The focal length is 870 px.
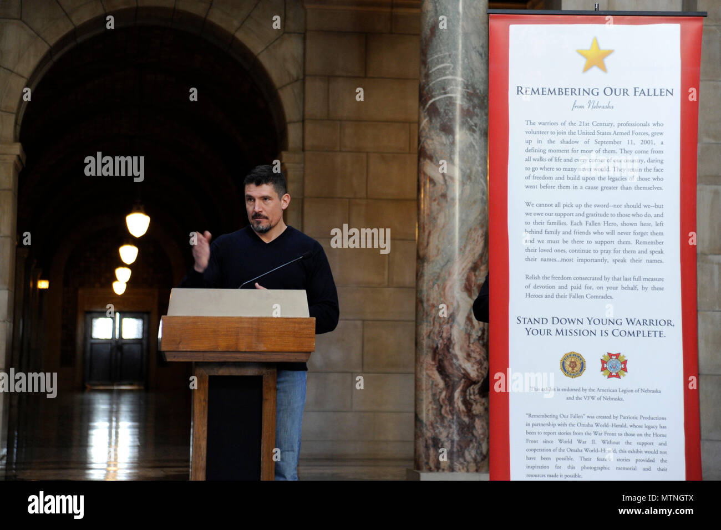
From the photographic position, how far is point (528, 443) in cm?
469

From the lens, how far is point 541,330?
472 centimetres

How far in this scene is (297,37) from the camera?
9344mm

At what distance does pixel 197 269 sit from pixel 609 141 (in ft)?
7.56

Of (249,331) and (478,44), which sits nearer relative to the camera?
(249,331)

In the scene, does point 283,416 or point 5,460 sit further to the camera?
point 5,460

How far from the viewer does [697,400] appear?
15.3 feet

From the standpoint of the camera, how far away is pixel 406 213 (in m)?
9.28

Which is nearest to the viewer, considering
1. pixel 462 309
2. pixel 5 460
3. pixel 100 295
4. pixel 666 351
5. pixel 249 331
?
pixel 249 331

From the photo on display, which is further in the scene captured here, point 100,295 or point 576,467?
point 100,295

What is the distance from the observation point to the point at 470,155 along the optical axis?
18.7 ft

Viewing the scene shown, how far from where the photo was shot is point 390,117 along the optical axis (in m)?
9.33

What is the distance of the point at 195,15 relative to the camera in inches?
363

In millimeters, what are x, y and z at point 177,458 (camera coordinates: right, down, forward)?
(-1901, 2010, 9086)

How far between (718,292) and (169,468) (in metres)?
5.15

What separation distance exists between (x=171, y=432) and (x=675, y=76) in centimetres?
920

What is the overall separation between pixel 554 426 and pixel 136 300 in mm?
25135

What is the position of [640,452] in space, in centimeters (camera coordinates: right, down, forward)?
(148, 99, 460)

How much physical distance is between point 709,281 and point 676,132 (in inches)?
115

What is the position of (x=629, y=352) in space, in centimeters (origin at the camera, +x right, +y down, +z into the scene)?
(143, 46, 464)

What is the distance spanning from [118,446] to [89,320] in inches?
740

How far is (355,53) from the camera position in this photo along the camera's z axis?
366 inches

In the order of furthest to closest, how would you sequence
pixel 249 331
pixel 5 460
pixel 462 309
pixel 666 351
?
pixel 5 460 → pixel 462 309 → pixel 666 351 → pixel 249 331
